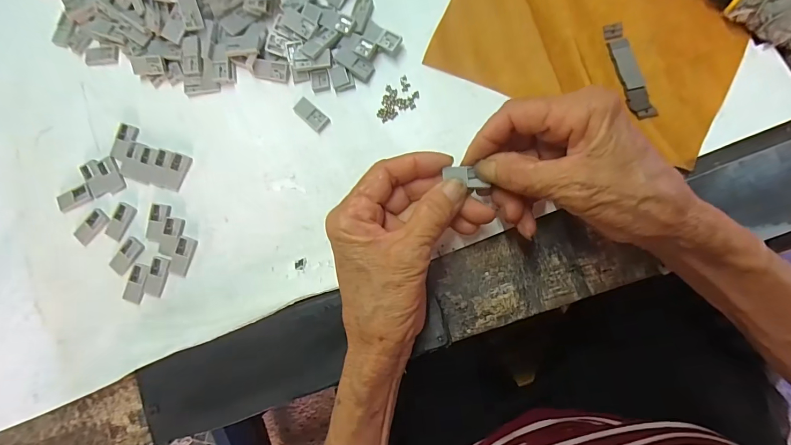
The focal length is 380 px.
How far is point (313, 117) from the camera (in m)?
0.282
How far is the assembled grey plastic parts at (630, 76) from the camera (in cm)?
26.0
